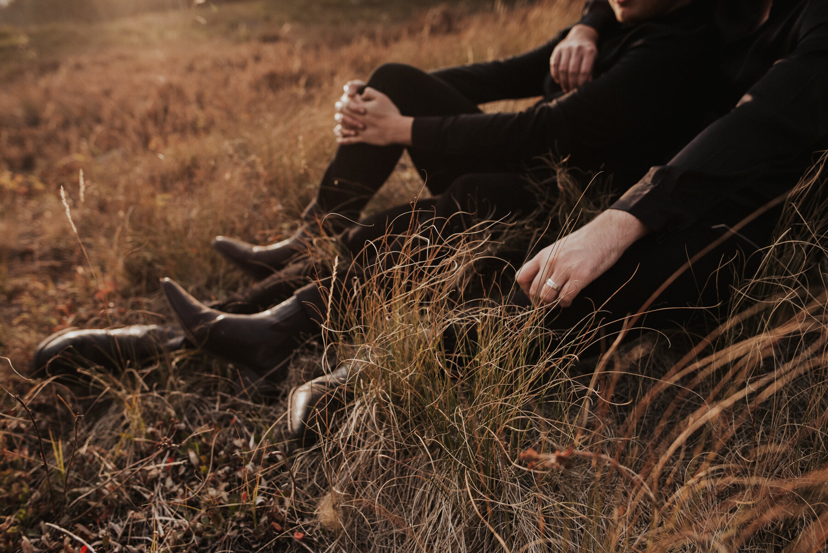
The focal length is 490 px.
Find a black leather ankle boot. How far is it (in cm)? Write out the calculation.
Position in the image: (104, 347)
Edge pixels: (33, 356), (186, 339)
Apparent size = sqrt((186 - 33)^2 + (356 - 339)^2) = 154 px
True size: about 22.0 cm
Depth = focal length * true size / apparent size = 490 * 22.0 / 154 = 70.0 cm
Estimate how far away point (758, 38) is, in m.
0.592
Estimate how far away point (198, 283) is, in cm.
87.9
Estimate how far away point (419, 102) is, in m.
0.781
